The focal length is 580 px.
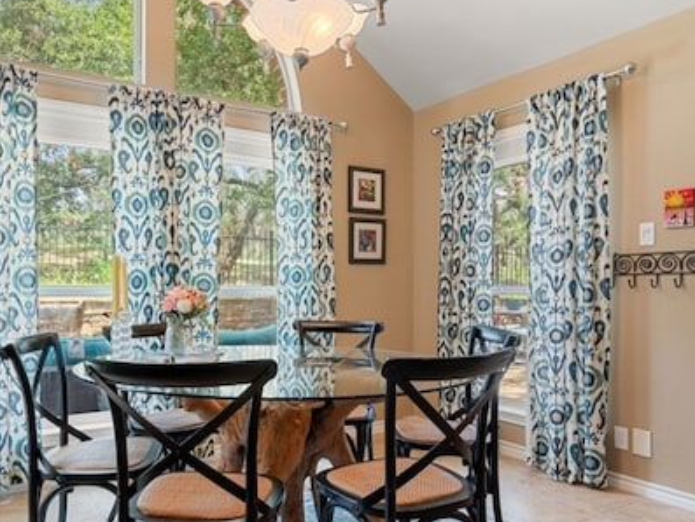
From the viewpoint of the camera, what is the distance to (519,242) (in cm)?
403

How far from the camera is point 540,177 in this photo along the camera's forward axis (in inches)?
142

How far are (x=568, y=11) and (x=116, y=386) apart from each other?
3169 mm

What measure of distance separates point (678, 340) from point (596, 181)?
92cm

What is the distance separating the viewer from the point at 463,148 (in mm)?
4146

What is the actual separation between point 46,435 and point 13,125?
171 cm

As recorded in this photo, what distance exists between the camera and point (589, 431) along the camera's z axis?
333 centimetres

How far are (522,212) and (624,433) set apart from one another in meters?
1.47

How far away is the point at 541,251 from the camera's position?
359 centimetres

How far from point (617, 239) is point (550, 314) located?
0.54m

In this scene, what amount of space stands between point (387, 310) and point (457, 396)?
0.80 metres

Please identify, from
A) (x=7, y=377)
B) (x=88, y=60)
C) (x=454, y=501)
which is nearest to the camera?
(x=454, y=501)

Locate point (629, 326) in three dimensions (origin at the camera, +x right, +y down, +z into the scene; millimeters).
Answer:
(1507, 363, 3352)

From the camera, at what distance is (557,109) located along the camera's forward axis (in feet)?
11.7

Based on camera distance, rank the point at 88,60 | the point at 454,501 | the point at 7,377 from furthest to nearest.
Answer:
1. the point at 88,60
2. the point at 7,377
3. the point at 454,501

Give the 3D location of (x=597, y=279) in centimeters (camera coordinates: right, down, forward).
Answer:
(134, 11, 337)

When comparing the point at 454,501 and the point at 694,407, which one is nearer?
the point at 454,501

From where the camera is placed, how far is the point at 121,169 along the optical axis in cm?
321

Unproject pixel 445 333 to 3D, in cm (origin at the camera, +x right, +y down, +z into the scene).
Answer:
(67, 52, 419)

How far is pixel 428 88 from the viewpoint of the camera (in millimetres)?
4452

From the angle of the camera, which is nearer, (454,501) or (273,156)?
(454,501)

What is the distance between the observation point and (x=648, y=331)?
3274mm

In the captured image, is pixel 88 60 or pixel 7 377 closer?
pixel 7 377
